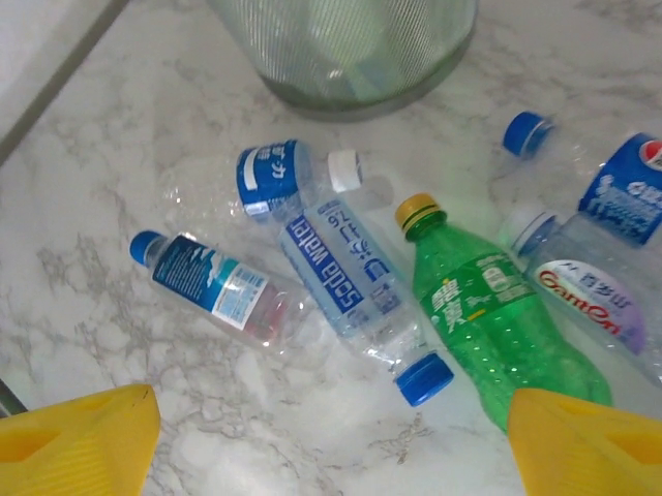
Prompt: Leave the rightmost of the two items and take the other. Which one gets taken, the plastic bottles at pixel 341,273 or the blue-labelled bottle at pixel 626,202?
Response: the plastic bottles

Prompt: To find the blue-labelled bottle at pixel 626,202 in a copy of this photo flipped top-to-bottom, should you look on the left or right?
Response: right

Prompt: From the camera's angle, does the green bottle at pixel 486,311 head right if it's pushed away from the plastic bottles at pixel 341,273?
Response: yes

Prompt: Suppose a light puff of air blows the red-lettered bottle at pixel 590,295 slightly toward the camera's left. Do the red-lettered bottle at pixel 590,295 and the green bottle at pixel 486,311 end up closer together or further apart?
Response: closer together

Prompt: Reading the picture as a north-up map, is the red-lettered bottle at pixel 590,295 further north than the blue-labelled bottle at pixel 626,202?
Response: no

